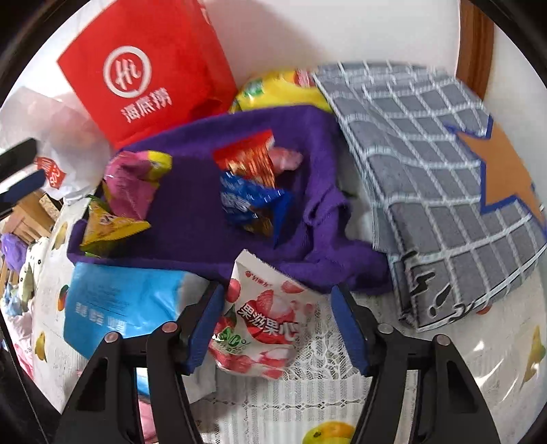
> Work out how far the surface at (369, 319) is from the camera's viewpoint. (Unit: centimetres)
7.8
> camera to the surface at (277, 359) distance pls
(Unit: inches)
4.7
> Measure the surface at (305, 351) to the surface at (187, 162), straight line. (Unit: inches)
10.1
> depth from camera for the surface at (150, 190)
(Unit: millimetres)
212
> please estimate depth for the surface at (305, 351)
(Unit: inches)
5.2
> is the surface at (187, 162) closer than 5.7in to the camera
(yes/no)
No.
